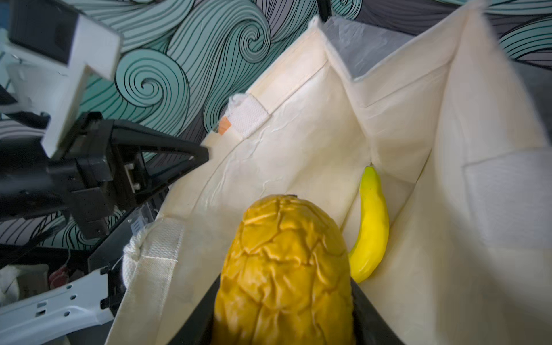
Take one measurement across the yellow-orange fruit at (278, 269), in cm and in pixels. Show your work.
True size ≈ 4.7 cm
Opposite edges: (222, 269), (349, 269)
Apparent size = 349 - 222 = 127 px
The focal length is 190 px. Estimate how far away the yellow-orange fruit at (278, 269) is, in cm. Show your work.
Distance from the camera = focal length * true size / apparent size = 190 * 4.7 / 127 = 7.0 cm
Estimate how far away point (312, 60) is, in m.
0.165
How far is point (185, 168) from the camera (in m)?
0.204
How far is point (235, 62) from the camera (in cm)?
56.1
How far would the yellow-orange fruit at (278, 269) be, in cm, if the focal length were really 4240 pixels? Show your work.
Distance from the camera = focal length * true size / apparent size = 4240 * 4.7 / 127 = 156.9 cm
